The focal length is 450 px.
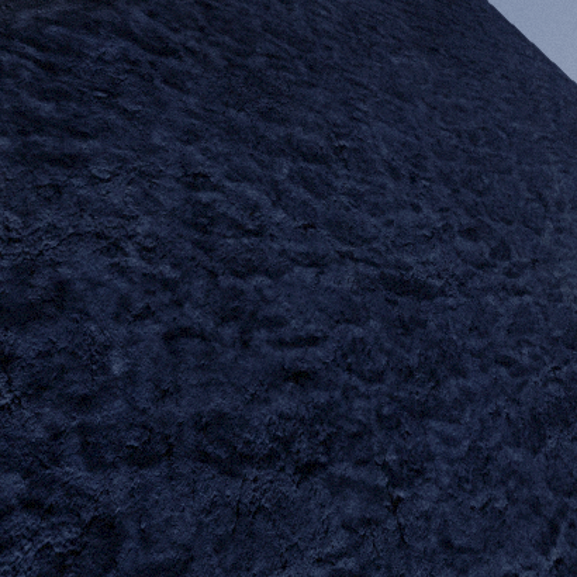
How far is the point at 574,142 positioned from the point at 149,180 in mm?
3890

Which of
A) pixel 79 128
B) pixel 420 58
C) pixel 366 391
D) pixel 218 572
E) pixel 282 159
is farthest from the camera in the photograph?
pixel 420 58

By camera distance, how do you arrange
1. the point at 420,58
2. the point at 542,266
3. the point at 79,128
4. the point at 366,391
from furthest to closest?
the point at 420,58
the point at 542,266
the point at 366,391
the point at 79,128

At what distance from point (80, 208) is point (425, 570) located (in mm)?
2117

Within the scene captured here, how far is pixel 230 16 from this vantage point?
2588mm

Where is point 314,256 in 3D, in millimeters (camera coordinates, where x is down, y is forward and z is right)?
(-173, 2317, 138)

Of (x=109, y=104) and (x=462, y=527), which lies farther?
(x=462, y=527)

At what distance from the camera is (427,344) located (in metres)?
2.49

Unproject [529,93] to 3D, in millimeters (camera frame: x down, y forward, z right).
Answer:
(-1827, 3939, 2260)

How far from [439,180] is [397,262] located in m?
0.86

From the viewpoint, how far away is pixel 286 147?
8.09 feet

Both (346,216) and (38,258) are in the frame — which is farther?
(346,216)

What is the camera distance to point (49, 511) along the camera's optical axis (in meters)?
1.52

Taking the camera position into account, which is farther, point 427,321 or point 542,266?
point 542,266

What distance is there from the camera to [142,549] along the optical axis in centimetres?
161

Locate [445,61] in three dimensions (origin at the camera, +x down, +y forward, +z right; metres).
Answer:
(-1.93, 3.57, 1.33)

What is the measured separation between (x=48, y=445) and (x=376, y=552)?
53.3 inches

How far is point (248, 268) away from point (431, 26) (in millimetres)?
3045

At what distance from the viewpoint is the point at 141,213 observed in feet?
6.41

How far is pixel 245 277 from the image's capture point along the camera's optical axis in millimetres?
2093

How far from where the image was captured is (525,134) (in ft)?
12.1

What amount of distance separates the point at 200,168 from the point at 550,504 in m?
2.60

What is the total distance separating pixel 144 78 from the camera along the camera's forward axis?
2.17 metres
